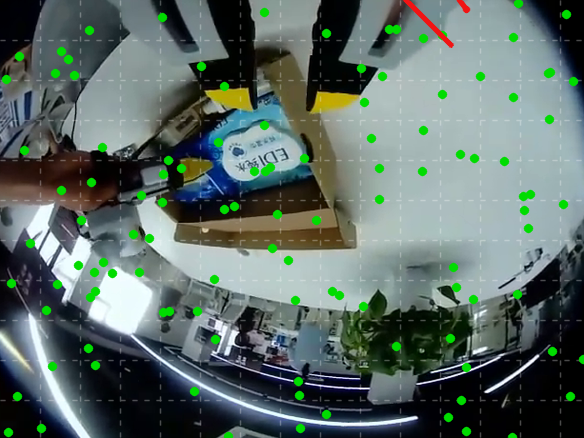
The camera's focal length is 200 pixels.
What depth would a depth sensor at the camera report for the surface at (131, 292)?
3.3 metres
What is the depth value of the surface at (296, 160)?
0.2 metres
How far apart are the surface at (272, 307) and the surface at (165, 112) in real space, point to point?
3.1 metres
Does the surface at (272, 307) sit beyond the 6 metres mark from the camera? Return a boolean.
False
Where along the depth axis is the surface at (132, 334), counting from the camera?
3.1 metres
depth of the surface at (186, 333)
4.5 metres
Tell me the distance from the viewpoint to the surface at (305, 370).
2.0 metres
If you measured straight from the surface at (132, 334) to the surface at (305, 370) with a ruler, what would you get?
4.2 metres
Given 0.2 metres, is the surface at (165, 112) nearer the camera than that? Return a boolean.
False
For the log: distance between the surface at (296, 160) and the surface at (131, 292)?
5.1 metres
